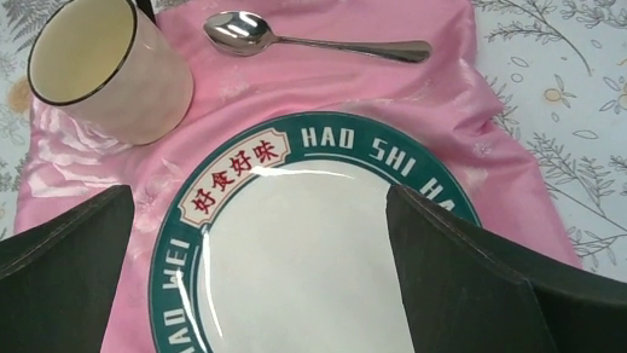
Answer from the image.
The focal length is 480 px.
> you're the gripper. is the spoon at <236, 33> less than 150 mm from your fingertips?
no
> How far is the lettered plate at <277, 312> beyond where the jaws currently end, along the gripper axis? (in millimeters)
19 mm
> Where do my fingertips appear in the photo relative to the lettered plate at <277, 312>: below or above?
above
